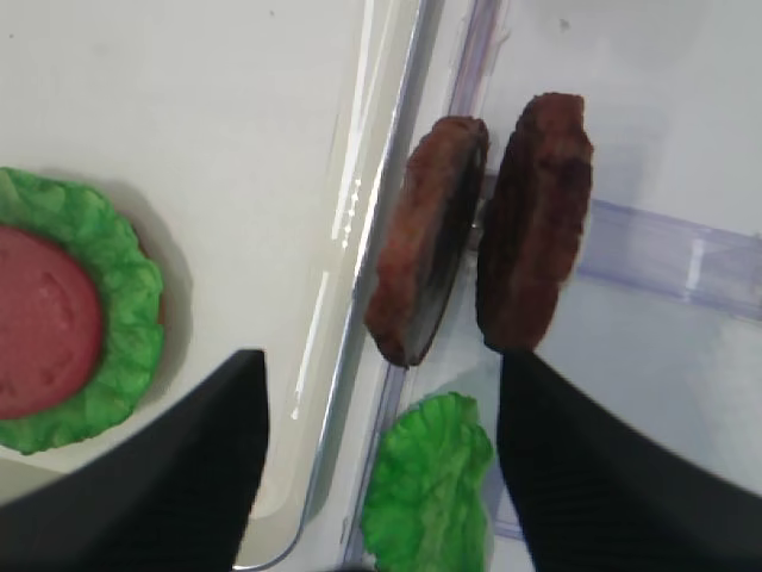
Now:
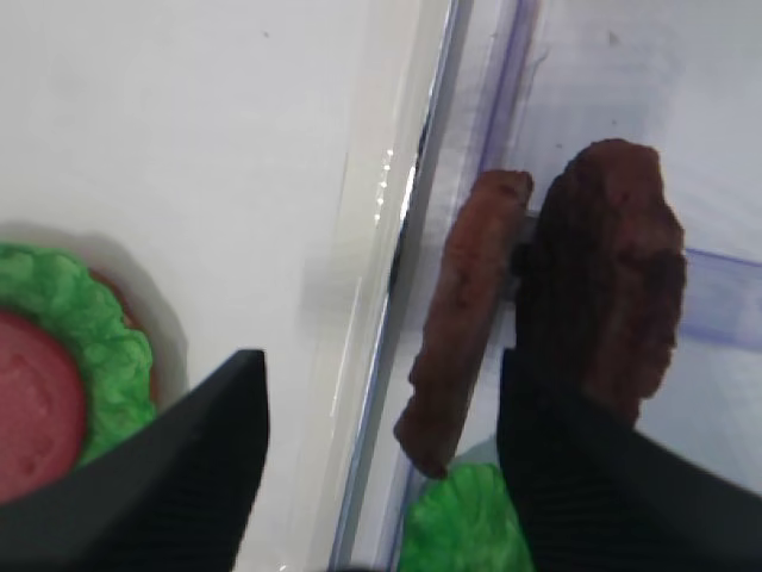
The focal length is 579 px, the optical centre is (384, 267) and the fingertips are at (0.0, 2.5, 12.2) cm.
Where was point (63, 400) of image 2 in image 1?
[83, 318]
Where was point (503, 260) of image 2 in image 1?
[451, 171]
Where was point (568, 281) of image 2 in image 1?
[512, 208]
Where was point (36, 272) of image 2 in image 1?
[67, 204]
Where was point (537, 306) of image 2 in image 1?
[492, 242]
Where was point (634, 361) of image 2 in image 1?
[550, 247]
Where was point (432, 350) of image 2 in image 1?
[393, 242]
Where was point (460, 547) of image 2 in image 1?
[427, 471]
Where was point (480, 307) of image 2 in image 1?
[431, 204]
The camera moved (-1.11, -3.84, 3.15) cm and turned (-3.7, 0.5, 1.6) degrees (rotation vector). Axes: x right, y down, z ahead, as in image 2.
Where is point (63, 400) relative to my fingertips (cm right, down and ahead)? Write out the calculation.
Same point in image 1: (83, 318)
Lens distortion: small
With the camera's turn undone = (83, 318) rotated by (3.7, -0.5, -1.6) degrees = (79, 289)
Disparity in y = 289 − 400 = -111 px
Pixels from centre = 289 − 267 = 22 px
Depth = (focal length × move down − pixels from centre × move ahead) / disparity = (579 × (-3.84) − 22 × 3.15) / (-111) = (-2223.36 − 69.3) / (-111) = -2292.66 / (-111) = 20.7 cm
Right of the camera = (x − centre x) × depth / focal length = (63 − 384) × 20.7 / 579 = -11.5 cm
Down from the camera = (y − centre y) × depth / focal length = (400 − 267) × 20.7 / 579 = 4.8 cm
From the fingertips = (right, down, depth) − fingertips = (-11.5, 4.8, 20.7) − (0.0, 2.5, 12.2) = (-11.5, 2.3, 8.5) cm
Would closing now pinch that exact spot? no
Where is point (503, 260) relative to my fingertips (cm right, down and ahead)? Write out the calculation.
Same point in image 1: (451, 171)
Lens distortion: small
With the camera's turn undone = (451, 171) rotated by (3.7, -0.5, -1.6) degrees = (443, 130)
Disparity in y = 130 − 260 = -130 px
Pixels from centre = 130 − 267 = -137 px
Depth = (focal length × move down − pixels from centre × move ahead) / disparity = (579 × (-3.84) − (-137) × 3.15) / (-130) = (-2223.36 − (-431.55)) / (-130) = -1791.81 / (-130) = 13.8 cm
Right of the camera = (x − centre x) × depth / focal length = (503 − 384) × 13.8 / 579 = 2.8 cm
Down from the camera = (y − centre y) × depth / focal length = (260 − 267) × 13.8 / 579 = -0.2 cm
From the fingertips = (right, down, depth) − fingertips = (2.8, -0.2, 13.8) − (0.0, 2.5, 12.2) = (2.8, -2.7, 1.6) cm
Would closing now pinch that exact spot? no
